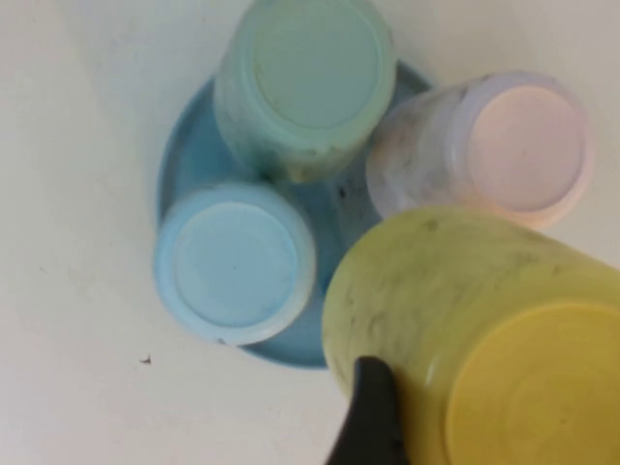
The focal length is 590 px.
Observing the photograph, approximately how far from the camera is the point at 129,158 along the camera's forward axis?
342 mm

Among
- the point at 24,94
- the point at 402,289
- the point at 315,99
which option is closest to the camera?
the point at 402,289

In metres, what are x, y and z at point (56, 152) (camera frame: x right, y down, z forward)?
(-0.143, -0.053, 0.337)

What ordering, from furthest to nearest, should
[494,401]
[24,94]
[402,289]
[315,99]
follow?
[24,94] → [315,99] → [402,289] → [494,401]

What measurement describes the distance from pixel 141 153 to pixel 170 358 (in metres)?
0.12

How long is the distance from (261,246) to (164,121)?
0.540 feet

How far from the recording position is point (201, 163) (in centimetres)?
34.4

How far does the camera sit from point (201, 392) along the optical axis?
1.163ft

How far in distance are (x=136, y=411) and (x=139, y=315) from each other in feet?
0.19

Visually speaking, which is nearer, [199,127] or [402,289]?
[402,289]

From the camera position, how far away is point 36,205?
0.34 metres

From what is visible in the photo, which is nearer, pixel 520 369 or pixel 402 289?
pixel 520 369

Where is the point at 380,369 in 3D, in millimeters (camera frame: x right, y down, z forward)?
(13, 23, 110)

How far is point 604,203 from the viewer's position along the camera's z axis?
0.38 metres

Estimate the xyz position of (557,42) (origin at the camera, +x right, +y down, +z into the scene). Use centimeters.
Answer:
(15.4, -12.6, 36.6)

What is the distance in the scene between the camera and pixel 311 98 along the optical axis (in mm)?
210

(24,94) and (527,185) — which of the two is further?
(24,94)

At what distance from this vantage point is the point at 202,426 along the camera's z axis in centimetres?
35.6

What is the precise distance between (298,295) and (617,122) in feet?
0.89

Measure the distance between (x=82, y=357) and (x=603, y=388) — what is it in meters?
0.31

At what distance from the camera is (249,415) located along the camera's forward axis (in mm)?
358

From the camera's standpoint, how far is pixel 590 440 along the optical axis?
0.342ft

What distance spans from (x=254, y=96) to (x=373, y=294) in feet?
0.34
